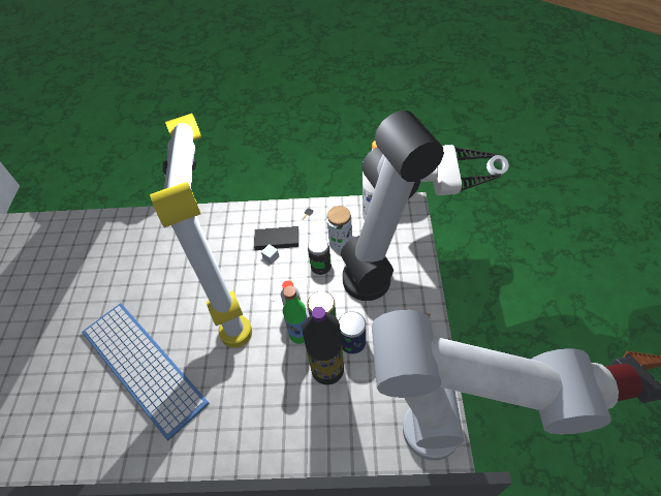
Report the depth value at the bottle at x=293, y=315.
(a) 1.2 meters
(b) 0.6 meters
(a) 1.2 meters
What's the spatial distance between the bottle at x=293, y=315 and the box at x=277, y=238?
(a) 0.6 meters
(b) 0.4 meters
(b) 0.4 meters
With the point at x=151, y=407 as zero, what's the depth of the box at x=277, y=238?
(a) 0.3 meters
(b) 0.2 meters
(a) 0.3 meters
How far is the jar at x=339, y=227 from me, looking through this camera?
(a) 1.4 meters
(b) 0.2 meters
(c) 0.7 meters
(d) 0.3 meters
(a) 1.4 meters
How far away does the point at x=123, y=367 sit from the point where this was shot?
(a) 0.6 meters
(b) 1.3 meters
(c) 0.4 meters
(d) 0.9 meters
(b) 1.3 meters
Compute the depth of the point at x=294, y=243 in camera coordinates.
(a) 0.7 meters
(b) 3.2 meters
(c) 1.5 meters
(c) 1.5 meters
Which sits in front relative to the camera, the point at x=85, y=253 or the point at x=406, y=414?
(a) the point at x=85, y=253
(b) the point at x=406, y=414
(b) the point at x=406, y=414
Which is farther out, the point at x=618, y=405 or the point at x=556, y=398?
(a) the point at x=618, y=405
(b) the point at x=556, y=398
(a) the point at x=618, y=405
